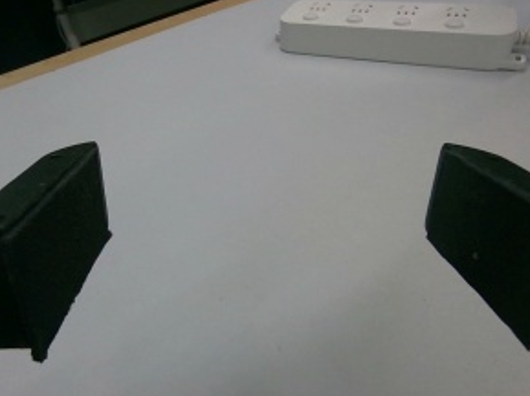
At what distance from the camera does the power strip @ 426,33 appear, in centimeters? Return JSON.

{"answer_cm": 33.9}

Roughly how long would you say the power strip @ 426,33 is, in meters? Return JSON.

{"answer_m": 0.200}

